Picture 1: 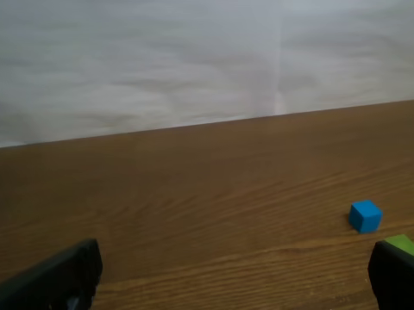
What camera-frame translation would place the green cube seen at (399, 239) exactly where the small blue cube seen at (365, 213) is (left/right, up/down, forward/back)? left: 0.022 meters, up: 0.021 meters and forward: 0.033 meters
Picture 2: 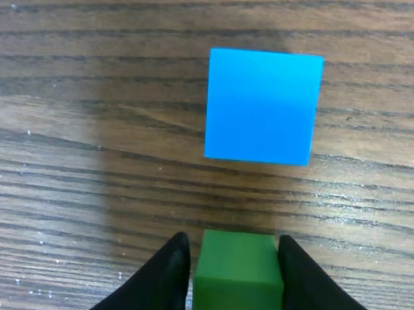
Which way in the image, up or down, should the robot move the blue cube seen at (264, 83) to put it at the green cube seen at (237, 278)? down
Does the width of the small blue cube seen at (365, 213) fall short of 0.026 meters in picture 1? no
